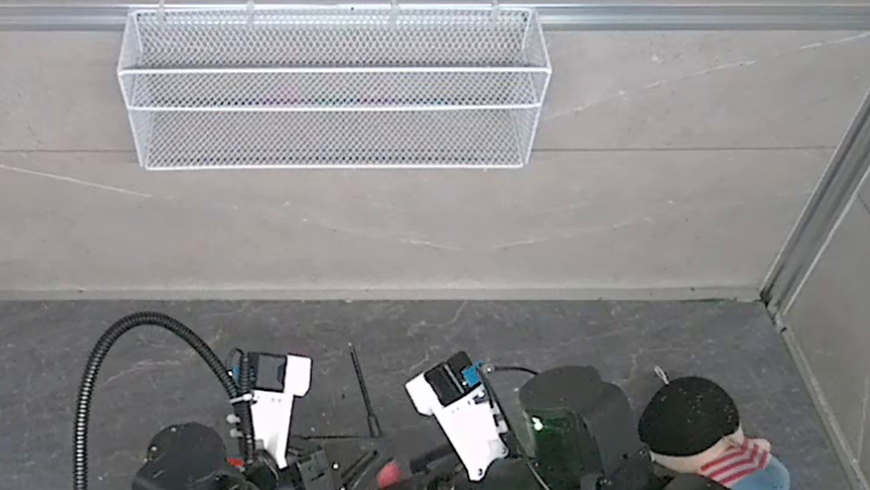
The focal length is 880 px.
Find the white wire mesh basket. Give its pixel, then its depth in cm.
(459, 95), 90.8 cm
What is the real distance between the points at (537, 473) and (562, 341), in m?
0.584
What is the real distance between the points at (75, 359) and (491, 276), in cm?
59.3
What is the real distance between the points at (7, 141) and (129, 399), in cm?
35.0
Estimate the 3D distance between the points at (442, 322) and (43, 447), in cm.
54.9
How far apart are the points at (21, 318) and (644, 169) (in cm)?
85.4
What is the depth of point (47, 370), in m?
1.155
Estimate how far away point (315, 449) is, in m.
0.689
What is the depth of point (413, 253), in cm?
121.0
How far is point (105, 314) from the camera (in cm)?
123.1
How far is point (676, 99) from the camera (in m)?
1.043
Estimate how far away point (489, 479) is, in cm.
66.4
